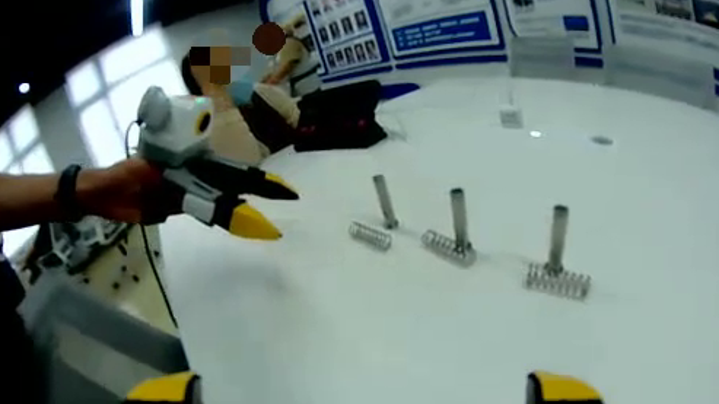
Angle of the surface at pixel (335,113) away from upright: 33°
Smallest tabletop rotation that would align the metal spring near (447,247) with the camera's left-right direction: 52°
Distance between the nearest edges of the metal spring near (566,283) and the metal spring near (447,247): 0.050 m
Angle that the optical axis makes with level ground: 26°
